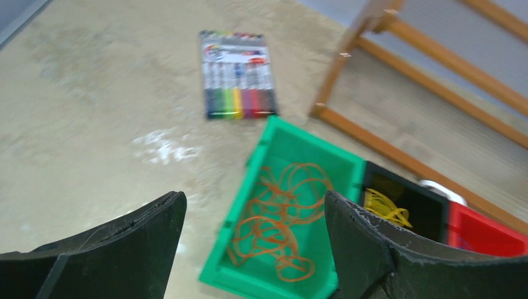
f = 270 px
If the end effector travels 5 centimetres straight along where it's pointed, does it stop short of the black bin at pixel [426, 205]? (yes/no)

yes

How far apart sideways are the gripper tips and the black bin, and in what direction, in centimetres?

right 20.4 centimetres

